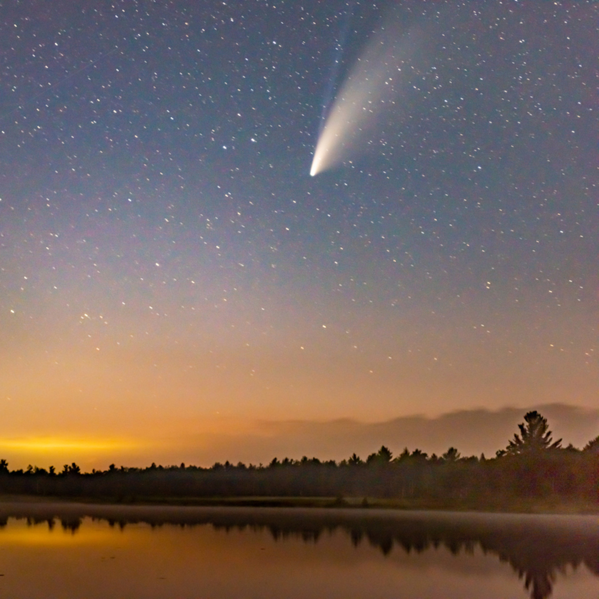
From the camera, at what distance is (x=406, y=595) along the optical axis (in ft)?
71.9

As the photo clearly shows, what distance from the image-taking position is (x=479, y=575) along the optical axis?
1054 inches

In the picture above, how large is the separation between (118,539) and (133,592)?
69.8ft

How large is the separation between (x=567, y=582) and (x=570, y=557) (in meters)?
9.17

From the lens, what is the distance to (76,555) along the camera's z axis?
105 feet

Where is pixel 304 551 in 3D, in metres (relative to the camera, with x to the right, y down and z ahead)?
(0.25, 11.91, 34.56)

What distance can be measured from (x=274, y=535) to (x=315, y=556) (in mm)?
13854

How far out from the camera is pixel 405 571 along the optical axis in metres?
27.7

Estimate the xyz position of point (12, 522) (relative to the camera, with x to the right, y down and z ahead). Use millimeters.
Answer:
(-23673, 18416, 60406)

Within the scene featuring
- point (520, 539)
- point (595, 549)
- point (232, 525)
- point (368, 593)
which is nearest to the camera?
point (368, 593)

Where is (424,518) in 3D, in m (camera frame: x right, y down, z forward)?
(13.16, 22.99, 76.88)

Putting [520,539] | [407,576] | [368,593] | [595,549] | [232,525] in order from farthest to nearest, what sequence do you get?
[232,525] > [520,539] > [595,549] > [407,576] > [368,593]

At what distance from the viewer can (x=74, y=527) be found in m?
53.4

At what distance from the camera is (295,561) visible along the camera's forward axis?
98.6 feet

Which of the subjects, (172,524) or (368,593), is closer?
(368,593)

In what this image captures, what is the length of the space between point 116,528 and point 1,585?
30858 mm

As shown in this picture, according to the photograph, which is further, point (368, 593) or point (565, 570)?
point (565, 570)

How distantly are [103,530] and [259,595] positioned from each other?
1229 inches

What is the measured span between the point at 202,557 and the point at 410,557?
30.3ft

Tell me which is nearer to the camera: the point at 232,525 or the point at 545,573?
the point at 545,573

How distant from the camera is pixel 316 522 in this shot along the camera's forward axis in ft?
207

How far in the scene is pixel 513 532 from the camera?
5234cm

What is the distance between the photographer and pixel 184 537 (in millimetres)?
42750
